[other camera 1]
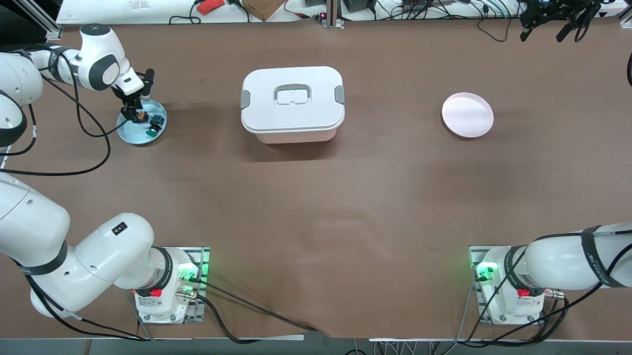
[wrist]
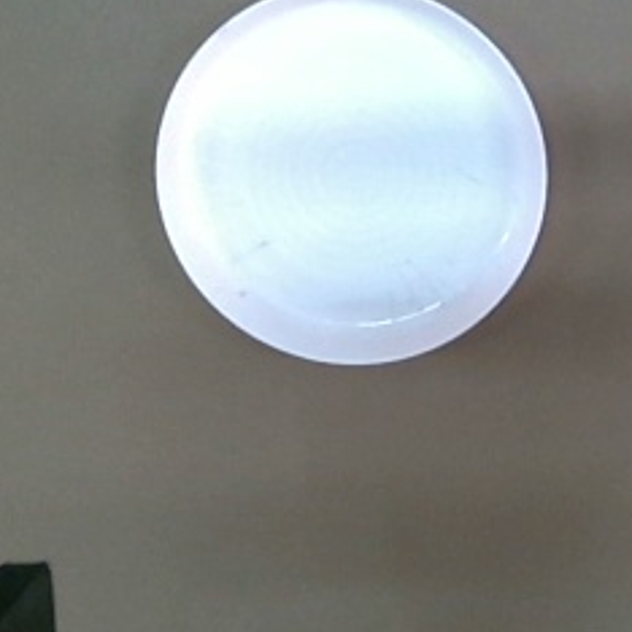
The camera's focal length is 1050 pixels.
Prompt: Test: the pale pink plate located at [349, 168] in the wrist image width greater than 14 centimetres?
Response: yes

